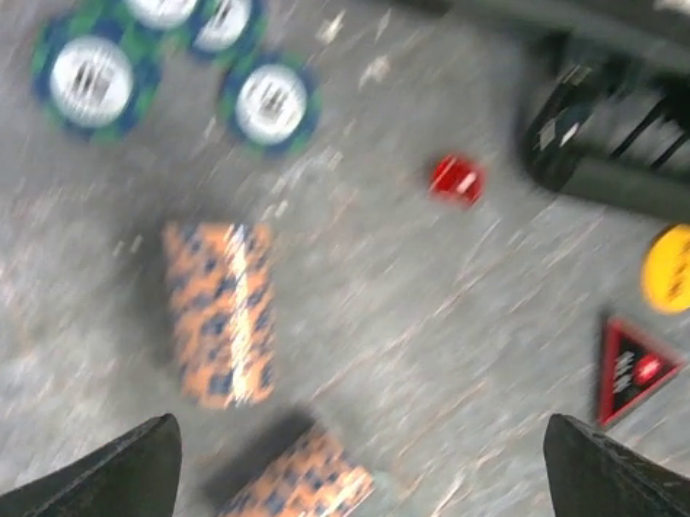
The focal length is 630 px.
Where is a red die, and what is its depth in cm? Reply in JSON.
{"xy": [457, 182], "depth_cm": 28.3}
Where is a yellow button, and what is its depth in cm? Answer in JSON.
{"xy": [684, 255], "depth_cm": 34.2}
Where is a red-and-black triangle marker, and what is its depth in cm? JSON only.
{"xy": [641, 363], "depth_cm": 34.6}
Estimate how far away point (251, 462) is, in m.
0.294
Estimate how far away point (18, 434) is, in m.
0.257
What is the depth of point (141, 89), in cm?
23.2
